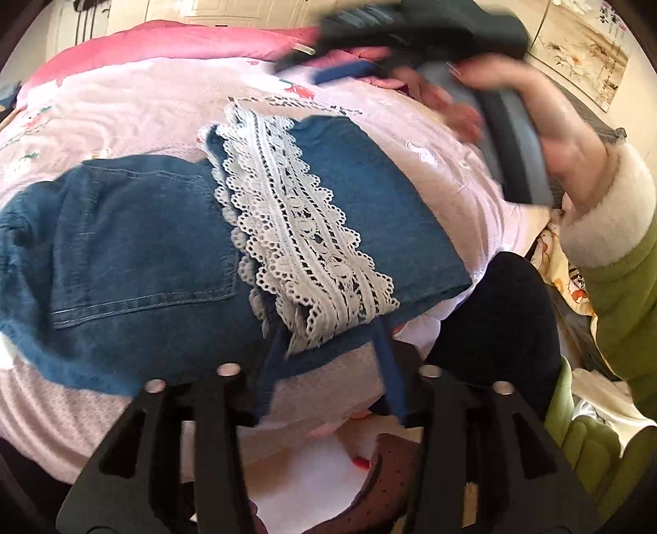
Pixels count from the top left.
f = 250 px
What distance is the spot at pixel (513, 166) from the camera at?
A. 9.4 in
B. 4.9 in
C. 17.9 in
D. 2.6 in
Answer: B
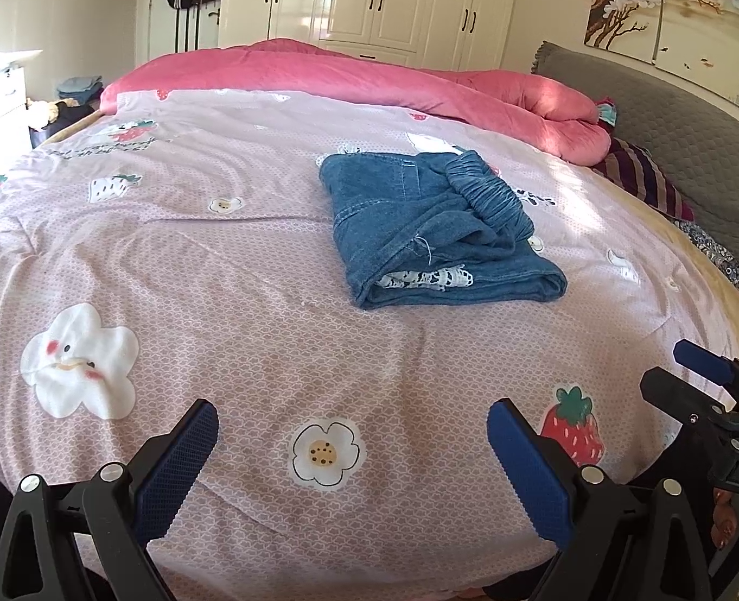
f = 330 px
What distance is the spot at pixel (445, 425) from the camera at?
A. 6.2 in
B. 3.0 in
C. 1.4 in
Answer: A
